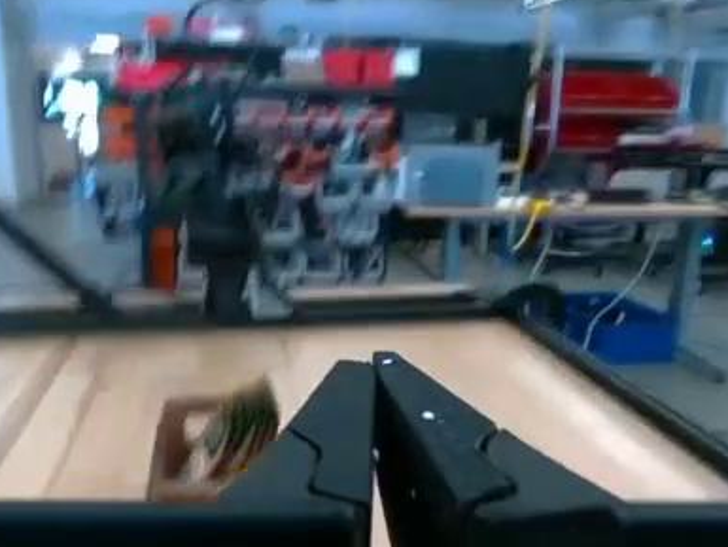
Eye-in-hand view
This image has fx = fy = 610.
[request] Does the surface at [660, 510] or the surface at [19, 89] sit farther from the camera?
[reply] The surface at [19, 89]
[request] What's the length of the vector from the surface at [660, 510] to the surface at [33, 19]?
[reply] Roughly 5.32m
[request] From the camera, how far is the surface at [594, 345]?
[reply] Roughly 2.75m
[request] Work out how far the surface at [507, 88] is from the camera's viewpoint.
[reply] Roughly 4.49m
[request] What's the range from the camera to the surface at [33, 19]?
[reply] Roughly 4.34m
[request] Work out how far the surface at [297, 21] is from the camera's viewpoint.
[reply] Roughly 4.65m
